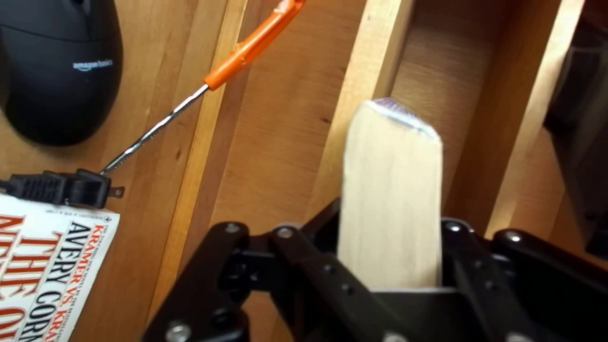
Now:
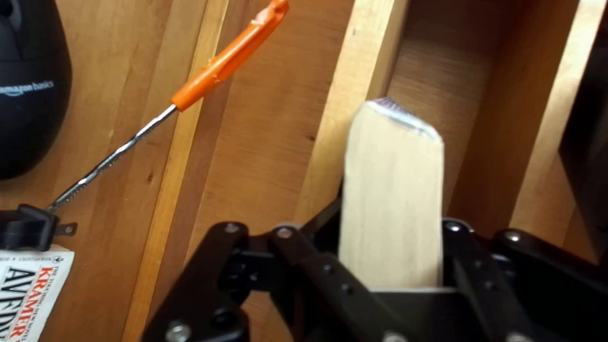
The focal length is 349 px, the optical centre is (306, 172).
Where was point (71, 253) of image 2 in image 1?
[117, 215]
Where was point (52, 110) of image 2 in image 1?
[109, 85]
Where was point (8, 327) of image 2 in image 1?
[69, 273]
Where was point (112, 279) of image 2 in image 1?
[145, 245]
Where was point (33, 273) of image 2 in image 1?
[89, 229]
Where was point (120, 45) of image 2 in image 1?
[157, 31]
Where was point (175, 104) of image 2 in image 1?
[207, 84]
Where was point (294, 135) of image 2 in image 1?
[309, 117]
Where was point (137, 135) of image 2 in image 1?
[174, 111]
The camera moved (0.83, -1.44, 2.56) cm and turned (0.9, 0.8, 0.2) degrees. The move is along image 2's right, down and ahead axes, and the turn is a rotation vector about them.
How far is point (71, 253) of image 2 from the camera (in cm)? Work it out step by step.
Match in image 1: (117, 215)
Lens distortion: small
With the camera's turn undone = (117, 215) rotated by (-0.9, -0.8, -0.2) degrees = (110, 222)
Disparity in x = 110 - 71 = 39 px
Pixels from centre = 110 - 306 = -196 px
Depth = (focal length * move right - pixels from centre * move ahead) / disparity = (349 * 0.83 - (-196) * 2.56) / 39 = (289.67 - (-501.76)) / 39 = 791.43 / 39 = 20.3 cm
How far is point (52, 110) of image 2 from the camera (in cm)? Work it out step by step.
Match in image 1: (109, 85)
Lens distortion: small
With the camera's turn undone = (109, 85) rotated by (-0.9, -0.8, -0.2) degrees = (103, 91)
Disparity in x = 103 - 52 = 51 px
Pixels from centre = 103 - 306 = -203 px
Depth = (focal length * move right - pixels from centre * move ahead) / disparity = (349 * 0.83 - (-203) * 2.56) / 51 = (289.67 - (-519.68)) / 51 = 809.35 / 51 = 15.9 cm
